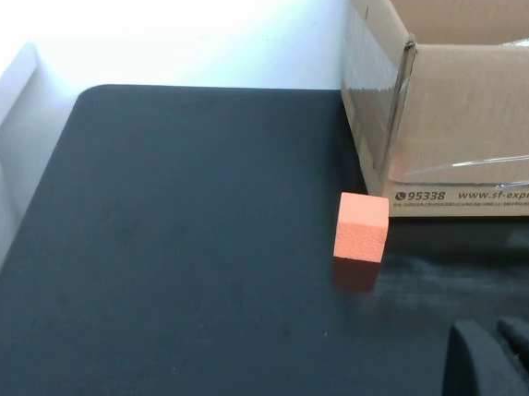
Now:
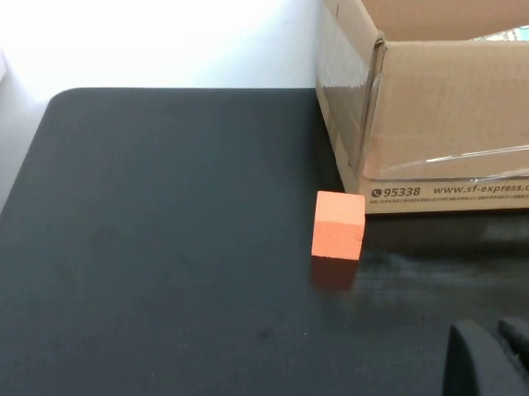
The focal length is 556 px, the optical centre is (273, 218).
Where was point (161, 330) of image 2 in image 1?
[182, 324]
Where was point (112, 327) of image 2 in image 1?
[135, 320]
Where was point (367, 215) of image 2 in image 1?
[391, 218]
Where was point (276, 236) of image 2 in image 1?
[298, 236]
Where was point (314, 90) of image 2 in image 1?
[339, 92]
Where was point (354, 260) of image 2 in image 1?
[375, 263]
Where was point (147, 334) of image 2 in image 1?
[169, 328]
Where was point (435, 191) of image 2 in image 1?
[460, 196]
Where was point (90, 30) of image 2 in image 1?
[119, 28]
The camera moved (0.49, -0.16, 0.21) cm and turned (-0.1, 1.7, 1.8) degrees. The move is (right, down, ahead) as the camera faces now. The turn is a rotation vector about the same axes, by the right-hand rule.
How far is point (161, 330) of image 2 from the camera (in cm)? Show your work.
Same point in image 1: (182, 324)
Lens distortion: small
Corrected for the turn = (182, 324) rotated by (0.1, -1.7, -1.8) degrees = (168, 327)
Disparity in x = 168 - 161 = 7 px, too small to triangulate
Depth: about 37.1 cm
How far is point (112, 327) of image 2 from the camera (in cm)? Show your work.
Same point in image 1: (135, 320)
Lens distortion: small
Corrected for the turn = (135, 320) rotated by (0.1, -1.7, -1.8) degrees = (121, 324)
Disparity in x = 121 - 112 = 9 px, too small to triangulate
Depth: about 37.3 cm
